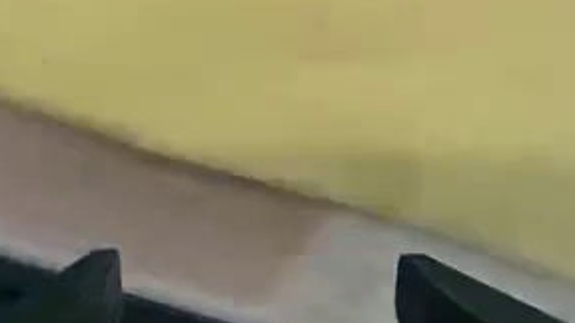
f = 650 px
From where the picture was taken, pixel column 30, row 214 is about 12.1cm away.
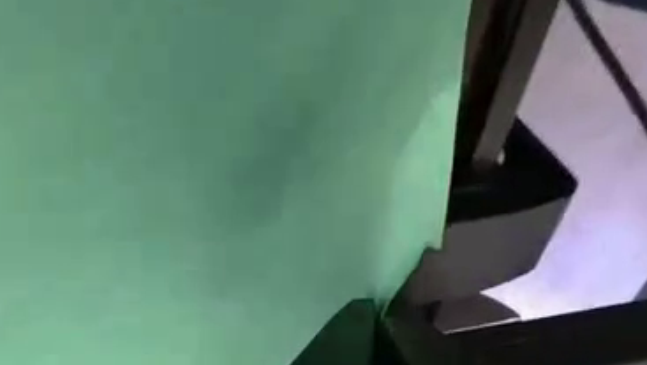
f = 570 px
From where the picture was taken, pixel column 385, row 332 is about 8.7cm away.
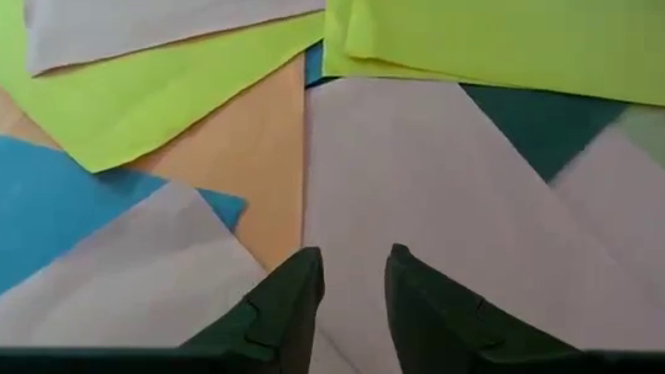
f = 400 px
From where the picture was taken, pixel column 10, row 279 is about 16.5cm away.
